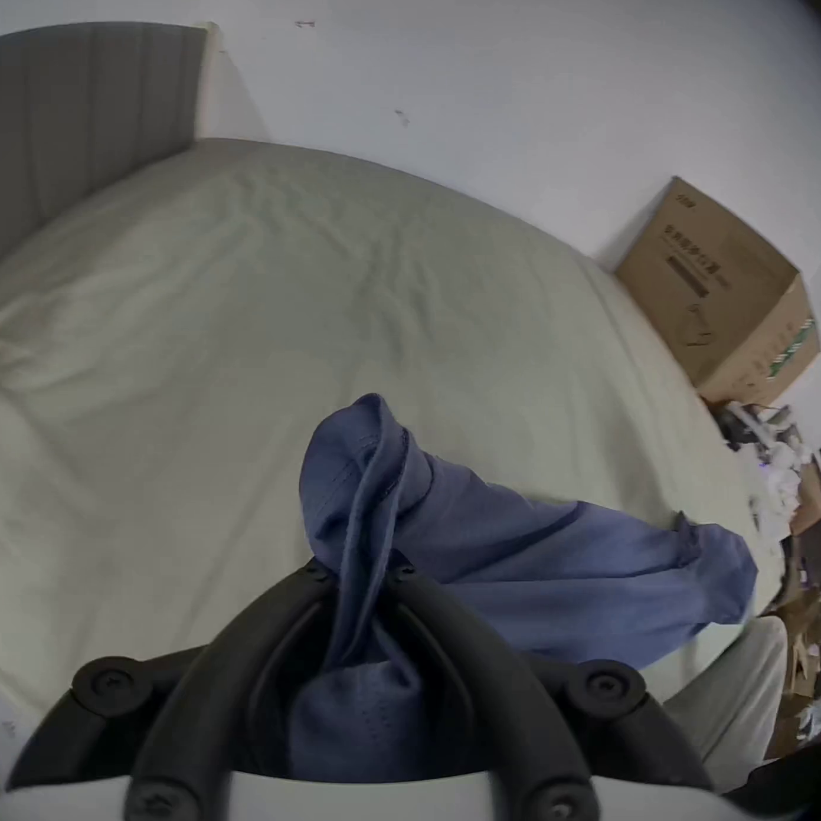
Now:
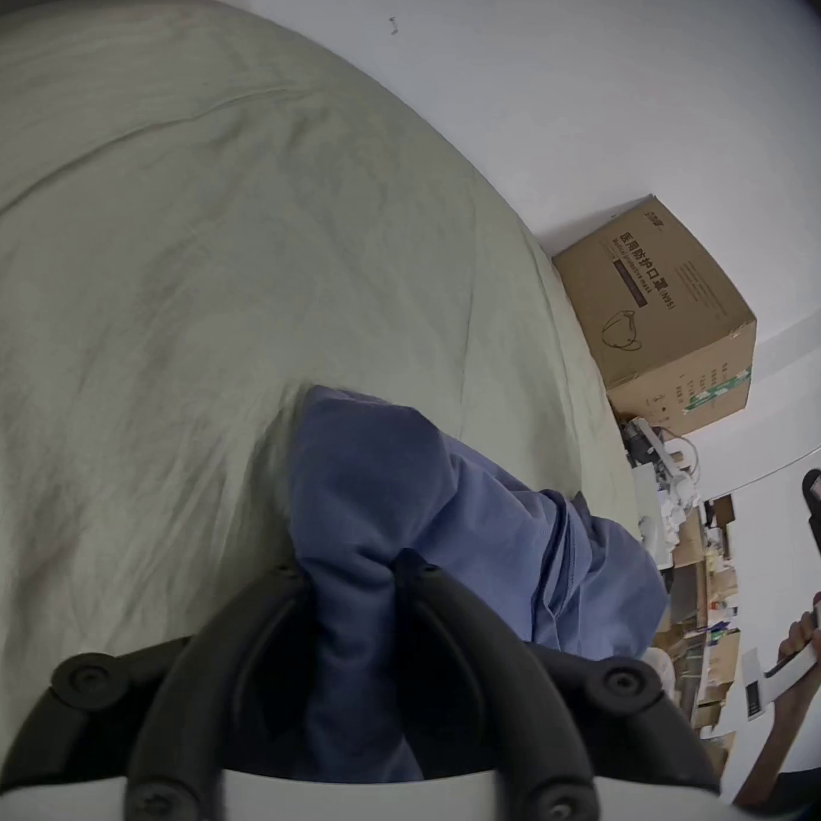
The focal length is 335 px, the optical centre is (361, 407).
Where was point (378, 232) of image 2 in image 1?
[503, 382]
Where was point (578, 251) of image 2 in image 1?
[634, 259]
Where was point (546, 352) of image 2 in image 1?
[631, 399]
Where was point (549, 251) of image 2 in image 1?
[609, 268]
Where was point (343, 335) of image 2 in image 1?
[511, 474]
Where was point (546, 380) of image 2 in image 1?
[635, 426]
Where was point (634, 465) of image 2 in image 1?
[736, 448]
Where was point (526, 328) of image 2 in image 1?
[611, 389]
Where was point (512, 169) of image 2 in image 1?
[553, 209]
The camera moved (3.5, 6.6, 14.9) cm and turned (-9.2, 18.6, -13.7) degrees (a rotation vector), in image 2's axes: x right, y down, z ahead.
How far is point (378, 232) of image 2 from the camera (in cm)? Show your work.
In image 1: (503, 382)
Lens distortion: too large to triangulate
Depth ≈ 22.2 cm
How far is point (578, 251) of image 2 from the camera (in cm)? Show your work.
In image 1: (634, 259)
Lens distortion: too large to triangulate
Depth ≈ 94.8 cm
